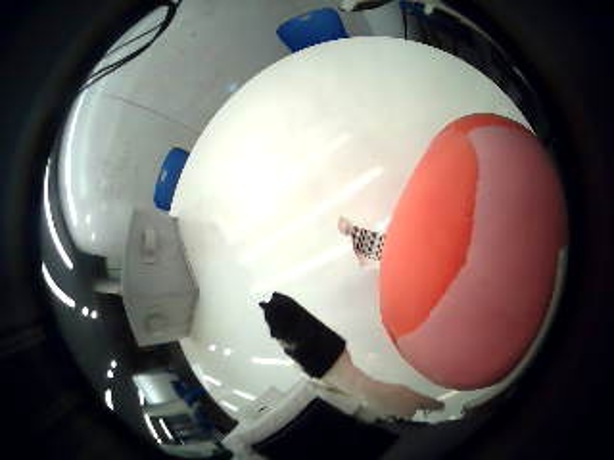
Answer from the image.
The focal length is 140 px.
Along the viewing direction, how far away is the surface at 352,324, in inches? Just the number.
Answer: 3.9
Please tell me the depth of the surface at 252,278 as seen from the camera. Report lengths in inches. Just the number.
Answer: 6.4
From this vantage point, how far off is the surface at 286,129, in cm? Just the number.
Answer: 16.9
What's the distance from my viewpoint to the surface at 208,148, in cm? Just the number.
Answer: 32.6
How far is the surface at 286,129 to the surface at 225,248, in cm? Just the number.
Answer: 19.0
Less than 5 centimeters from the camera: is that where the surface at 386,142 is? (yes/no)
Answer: No
